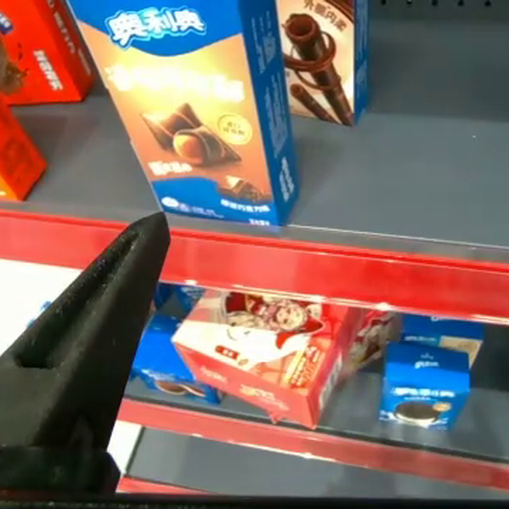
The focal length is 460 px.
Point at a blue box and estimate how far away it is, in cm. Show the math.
Location: (426, 376)
Endpoints: (385, 379), (469, 394)
Size in the image = sqrt((469 - 385)^2 + (394 - 379)^2) = 85 px
Actual size ≈ 9.3 cm
Distance from the camera = focal length * actual size / size in the image = 460 * 9.3 / 85 = 50.3 cm
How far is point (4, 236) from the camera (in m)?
0.326
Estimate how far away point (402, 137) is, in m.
0.338
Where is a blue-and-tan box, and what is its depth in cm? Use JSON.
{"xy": [187, 54], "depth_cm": 20.5}
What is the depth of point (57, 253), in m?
0.324
